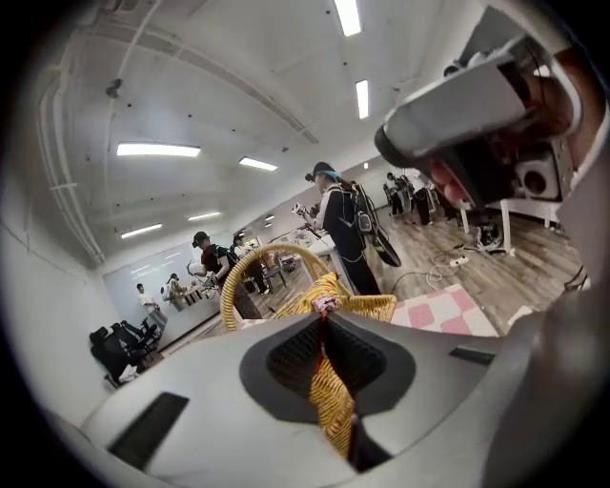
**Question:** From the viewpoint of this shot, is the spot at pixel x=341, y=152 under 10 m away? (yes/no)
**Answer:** yes

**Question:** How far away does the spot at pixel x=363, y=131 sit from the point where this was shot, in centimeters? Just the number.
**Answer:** 357.8

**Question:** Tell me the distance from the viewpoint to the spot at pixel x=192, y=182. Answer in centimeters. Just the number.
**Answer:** 318.4

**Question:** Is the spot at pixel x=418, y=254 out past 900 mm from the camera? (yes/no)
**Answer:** yes

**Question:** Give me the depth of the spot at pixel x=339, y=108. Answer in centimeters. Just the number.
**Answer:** 264.8

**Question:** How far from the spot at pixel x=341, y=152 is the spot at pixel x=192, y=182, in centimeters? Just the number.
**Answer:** 447.9

